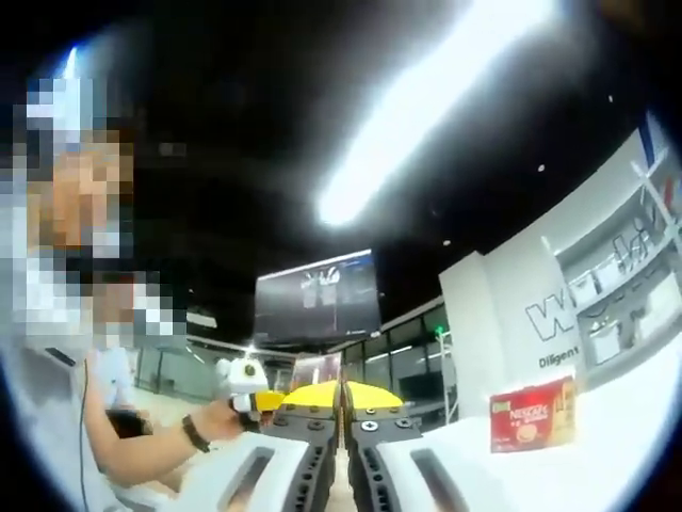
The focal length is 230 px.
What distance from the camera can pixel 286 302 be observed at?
95.9 cm

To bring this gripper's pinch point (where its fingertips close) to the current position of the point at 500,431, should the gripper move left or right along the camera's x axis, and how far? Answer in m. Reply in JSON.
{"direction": "right", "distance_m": 0.383}

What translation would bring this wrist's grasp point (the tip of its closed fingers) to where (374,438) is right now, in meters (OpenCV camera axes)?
(-0.001, -0.001, -0.067)

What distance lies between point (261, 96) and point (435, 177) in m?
1.73

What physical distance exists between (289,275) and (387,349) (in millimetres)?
3921

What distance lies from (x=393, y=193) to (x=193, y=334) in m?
5.21

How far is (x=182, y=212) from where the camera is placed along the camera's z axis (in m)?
2.14

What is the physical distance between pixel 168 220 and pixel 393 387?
4663 mm

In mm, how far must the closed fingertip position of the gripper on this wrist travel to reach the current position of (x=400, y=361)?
4384

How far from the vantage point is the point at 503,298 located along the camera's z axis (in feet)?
7.42

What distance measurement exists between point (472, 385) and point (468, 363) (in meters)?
0.29

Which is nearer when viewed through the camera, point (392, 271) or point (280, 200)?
point (280, 200)

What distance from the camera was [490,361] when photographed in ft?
6.60

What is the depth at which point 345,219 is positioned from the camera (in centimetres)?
214.1

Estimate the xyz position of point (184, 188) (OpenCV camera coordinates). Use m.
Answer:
(-1.728, -0.969, 1.886)

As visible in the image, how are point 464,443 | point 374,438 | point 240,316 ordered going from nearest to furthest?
point 374,438 → point 464,443 → point 240,316

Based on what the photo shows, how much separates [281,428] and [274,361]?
549.2 cm

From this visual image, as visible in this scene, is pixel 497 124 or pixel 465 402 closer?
pixel 497 124

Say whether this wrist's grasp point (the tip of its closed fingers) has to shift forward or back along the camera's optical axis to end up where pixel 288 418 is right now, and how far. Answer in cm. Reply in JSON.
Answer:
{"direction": "back", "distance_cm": 5.6}

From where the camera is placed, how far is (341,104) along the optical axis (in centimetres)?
138.7

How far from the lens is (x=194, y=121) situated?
1328 mm

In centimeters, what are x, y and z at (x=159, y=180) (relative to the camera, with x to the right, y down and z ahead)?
(-205.9, -107.8, 172.9)

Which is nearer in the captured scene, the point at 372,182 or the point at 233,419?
the point at 233,419

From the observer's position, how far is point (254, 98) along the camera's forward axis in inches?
50.84

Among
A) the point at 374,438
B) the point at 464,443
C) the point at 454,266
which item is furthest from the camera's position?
the point at 454,266

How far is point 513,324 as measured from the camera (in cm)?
205.9

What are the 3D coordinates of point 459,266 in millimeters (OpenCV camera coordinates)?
(1593, -142, 2771)
